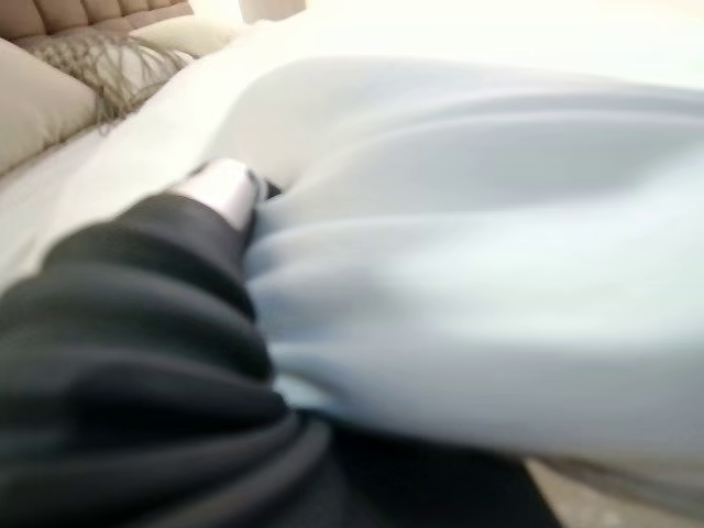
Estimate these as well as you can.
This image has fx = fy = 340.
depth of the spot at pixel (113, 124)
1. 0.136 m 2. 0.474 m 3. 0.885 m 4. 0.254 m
3. 0.885 m
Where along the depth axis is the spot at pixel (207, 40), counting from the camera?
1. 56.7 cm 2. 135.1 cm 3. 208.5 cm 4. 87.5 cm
2. 135.1 cm
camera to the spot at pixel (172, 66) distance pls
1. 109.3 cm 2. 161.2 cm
1. 109.3 cm
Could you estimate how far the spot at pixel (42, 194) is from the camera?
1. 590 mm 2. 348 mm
1. 590 mm
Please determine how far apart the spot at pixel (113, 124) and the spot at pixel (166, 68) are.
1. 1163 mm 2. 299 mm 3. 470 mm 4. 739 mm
2. 299 mm
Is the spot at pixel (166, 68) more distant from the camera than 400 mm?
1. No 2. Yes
2. Yes
